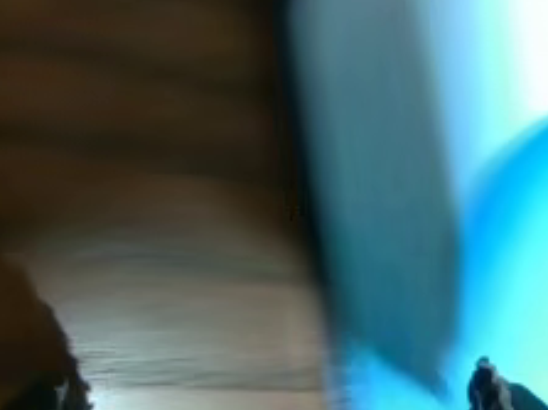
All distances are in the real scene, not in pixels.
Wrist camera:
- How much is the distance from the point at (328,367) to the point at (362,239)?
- ~2.1 centimetres.
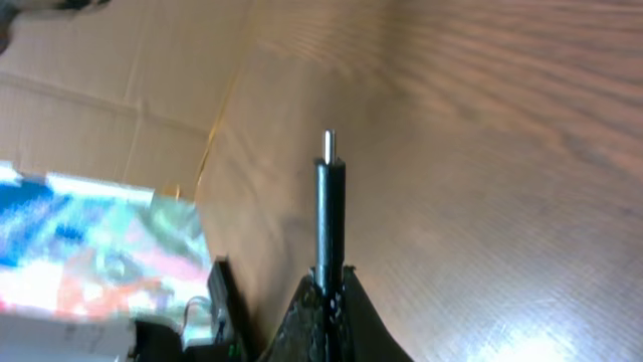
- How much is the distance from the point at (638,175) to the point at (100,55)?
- ~87.9 centimetres.
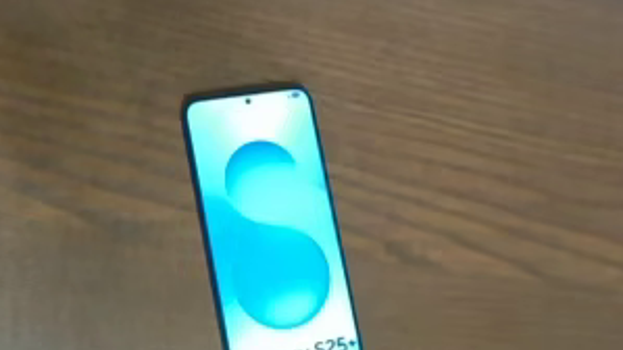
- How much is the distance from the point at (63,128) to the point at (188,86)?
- ~7.3 centimetres.
